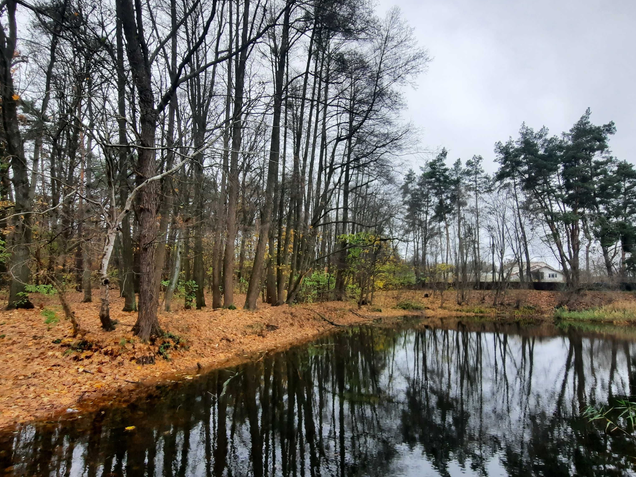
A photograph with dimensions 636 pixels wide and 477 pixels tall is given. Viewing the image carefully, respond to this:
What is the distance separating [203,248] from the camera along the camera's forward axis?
15.4 m

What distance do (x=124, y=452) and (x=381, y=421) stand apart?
3785 millimetres

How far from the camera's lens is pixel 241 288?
86.7ft

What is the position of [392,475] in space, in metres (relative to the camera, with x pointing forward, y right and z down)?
(4.05, 0.88, 2.80)

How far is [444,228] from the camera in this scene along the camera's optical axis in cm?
3423

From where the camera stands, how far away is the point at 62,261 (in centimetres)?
926

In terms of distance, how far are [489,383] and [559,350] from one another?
6653 mm

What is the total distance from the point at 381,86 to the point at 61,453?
16786 millimetres

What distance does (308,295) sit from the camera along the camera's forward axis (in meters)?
21.7

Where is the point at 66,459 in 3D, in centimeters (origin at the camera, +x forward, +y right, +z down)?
(403, -280, 248)

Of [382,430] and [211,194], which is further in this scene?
[211,194]

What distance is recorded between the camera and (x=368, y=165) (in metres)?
18.1

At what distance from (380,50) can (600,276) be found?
82.0 feet

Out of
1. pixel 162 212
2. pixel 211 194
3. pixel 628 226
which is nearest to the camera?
pixel 162 212

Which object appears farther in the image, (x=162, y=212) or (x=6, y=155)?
(x=162, y=212)

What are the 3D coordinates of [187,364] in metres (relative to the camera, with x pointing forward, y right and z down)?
(8.53, -3.07, 3.00)

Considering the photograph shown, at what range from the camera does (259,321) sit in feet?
43.7

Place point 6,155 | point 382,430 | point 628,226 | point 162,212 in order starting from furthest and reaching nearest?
point 628,226
point 162,212
point 6,155
point 382,430

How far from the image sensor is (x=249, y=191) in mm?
20128

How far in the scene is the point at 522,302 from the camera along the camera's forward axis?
1059 inches

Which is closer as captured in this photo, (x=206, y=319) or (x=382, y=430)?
(x=382, y=430)

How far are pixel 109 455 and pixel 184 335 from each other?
224 inches

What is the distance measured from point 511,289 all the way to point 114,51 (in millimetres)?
30281
